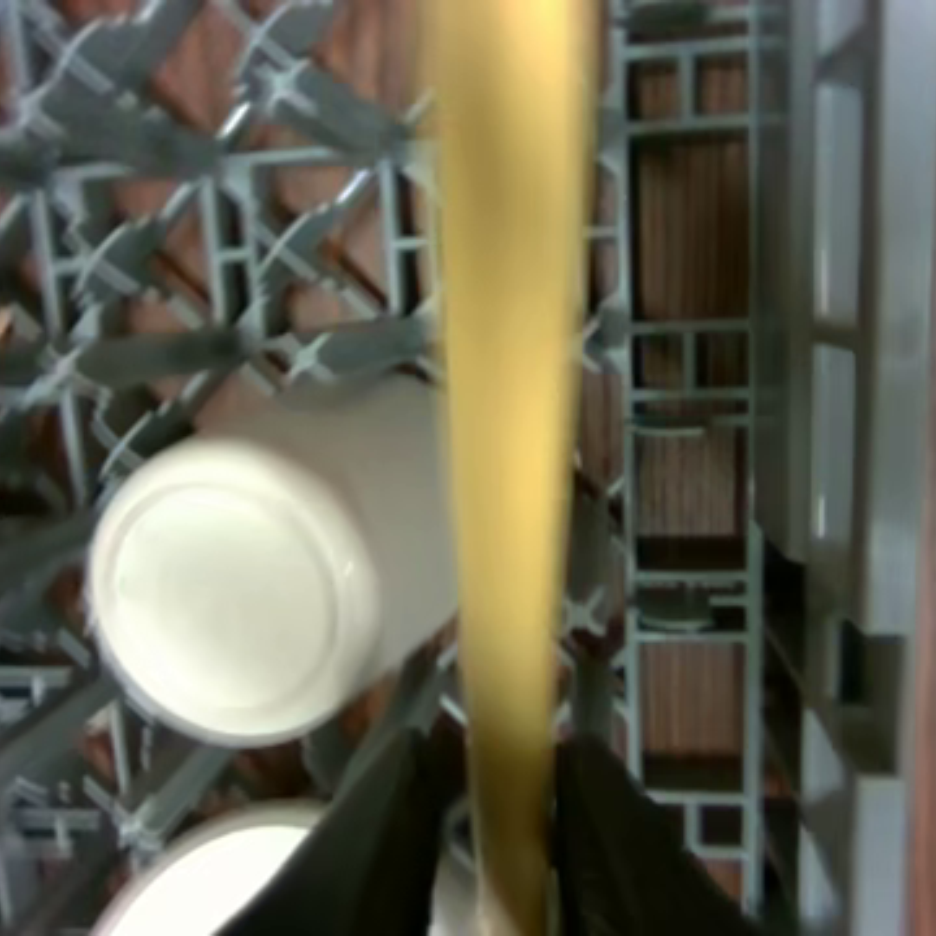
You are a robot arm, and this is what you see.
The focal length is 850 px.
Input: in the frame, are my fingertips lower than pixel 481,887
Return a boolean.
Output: False
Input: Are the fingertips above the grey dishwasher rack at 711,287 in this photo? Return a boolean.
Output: False
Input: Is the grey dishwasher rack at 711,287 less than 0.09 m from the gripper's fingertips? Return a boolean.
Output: False
